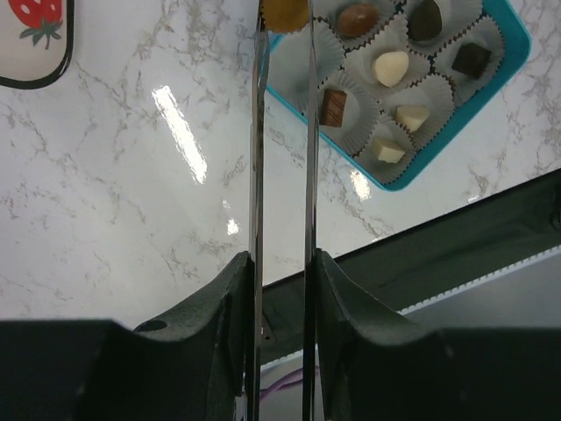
Q: What is the distance between the camera and pixel (296, 95), in millimetres? Just the number.
A: 332
Q: Pixel (527, 95) or pixel (298, 39), which one's closer?
A: pixel (298, 39)
Q: Pixel (333, 110) and pixel (328, 312): which is further from the camera?
A: pixel (333, 110)
Q: Pixel (133, 165) is how far from the camera, in millimetres? Just the number.
A: 346
Q: the depth at pixel (401, 172), in millimetres? Just the number.
A: 358
